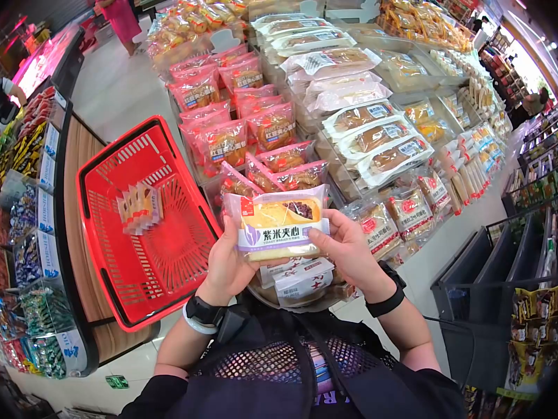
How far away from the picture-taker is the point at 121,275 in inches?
16.54

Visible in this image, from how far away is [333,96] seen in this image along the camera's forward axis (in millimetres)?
438

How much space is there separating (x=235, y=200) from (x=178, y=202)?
18.69 inches

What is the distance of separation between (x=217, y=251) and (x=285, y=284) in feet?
0.533

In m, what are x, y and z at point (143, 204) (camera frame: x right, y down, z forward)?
(-0.411, -0.014, 0.561)

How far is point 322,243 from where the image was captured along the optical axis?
28.5cm

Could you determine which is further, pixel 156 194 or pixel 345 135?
pixel 156 194

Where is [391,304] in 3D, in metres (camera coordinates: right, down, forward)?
(0.170, 0.143, 0.268)

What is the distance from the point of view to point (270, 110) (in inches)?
18.83

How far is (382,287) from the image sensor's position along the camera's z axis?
0.872ft

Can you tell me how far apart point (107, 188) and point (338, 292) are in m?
0.739

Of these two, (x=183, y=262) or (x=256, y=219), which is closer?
(x=256, y=219)

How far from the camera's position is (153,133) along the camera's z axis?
19.72 inches

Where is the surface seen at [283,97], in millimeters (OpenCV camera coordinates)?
(14, -301, 522)

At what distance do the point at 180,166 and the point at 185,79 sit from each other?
270mm

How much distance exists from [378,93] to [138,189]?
75.3 centimetres

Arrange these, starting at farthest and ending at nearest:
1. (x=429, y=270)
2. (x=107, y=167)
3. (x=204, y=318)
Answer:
(x=429, y=270)
(x=107, y=167)
(x=204, y=318)

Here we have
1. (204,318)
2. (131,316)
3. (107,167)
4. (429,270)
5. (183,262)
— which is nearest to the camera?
(204,318)

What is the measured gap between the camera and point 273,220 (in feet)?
0.931

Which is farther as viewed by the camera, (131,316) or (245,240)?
(131,316)

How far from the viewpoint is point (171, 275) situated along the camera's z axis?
23.47 inches

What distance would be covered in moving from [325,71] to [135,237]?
2.428 feet

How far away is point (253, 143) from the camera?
1.868 ft
